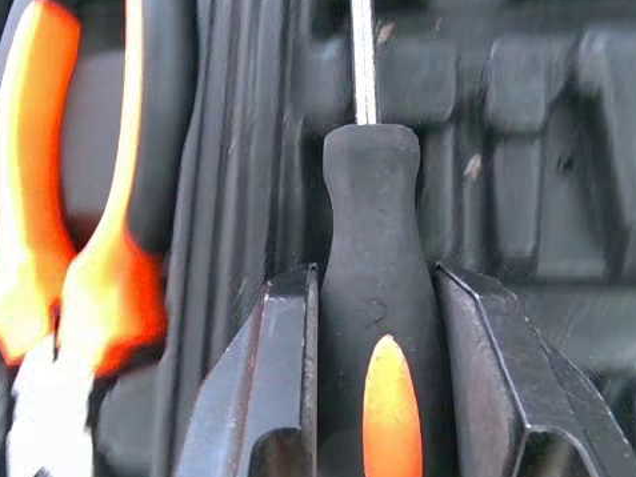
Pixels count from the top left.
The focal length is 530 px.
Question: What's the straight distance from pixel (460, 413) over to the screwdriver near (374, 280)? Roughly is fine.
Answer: approximately 1 in

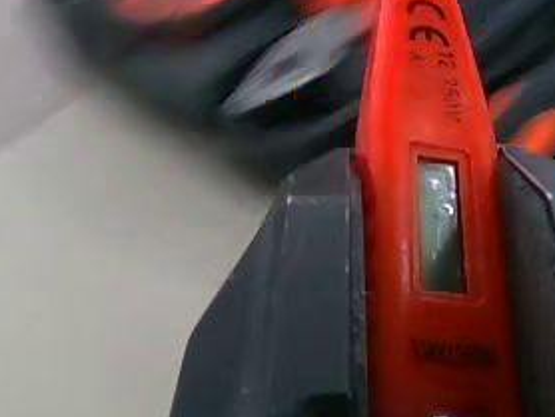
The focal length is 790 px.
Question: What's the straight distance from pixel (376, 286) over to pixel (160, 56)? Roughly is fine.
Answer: approximately 7 in

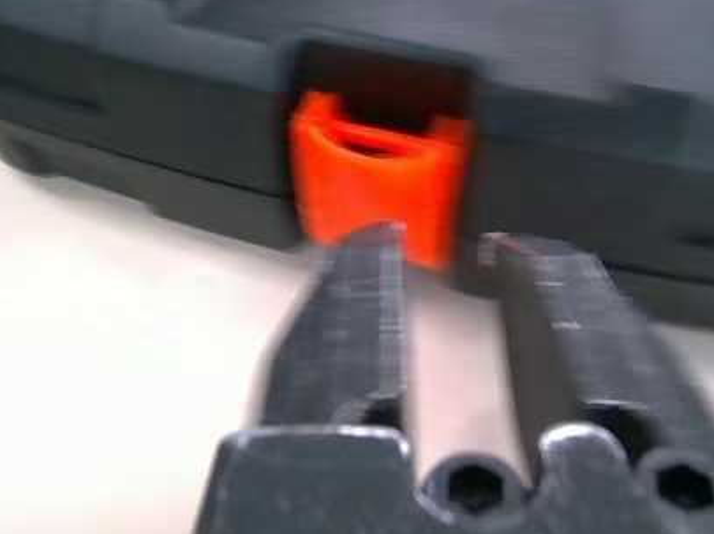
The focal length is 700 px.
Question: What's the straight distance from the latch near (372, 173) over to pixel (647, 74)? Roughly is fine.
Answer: approximately 2 in

